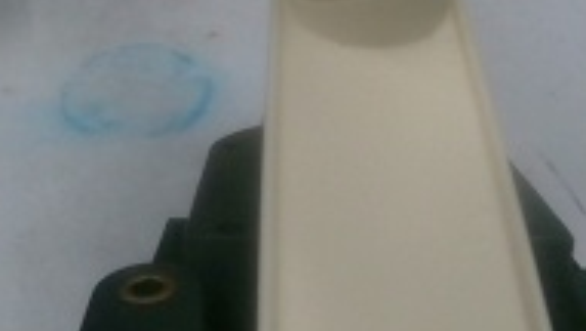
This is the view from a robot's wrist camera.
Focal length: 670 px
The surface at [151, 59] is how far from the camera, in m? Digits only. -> 0.225
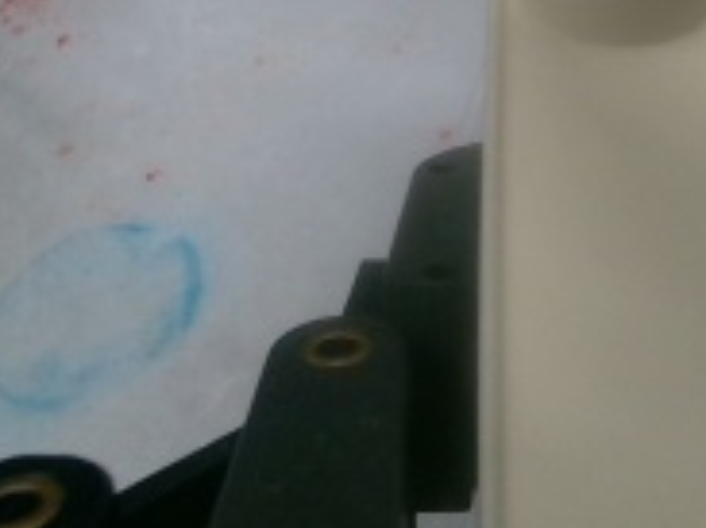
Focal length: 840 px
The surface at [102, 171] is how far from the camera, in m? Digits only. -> 0.221
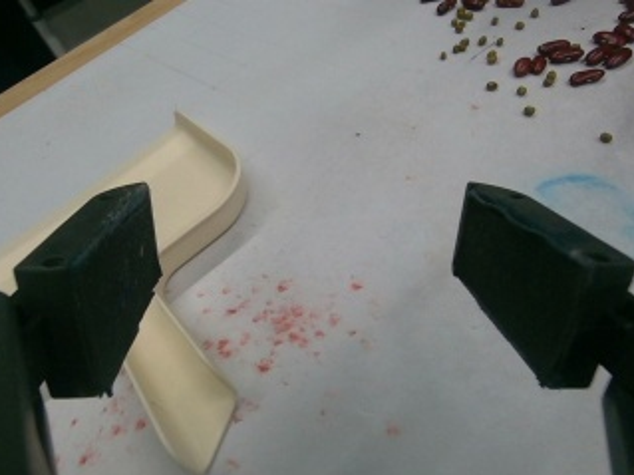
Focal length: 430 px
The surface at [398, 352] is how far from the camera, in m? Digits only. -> 0.164
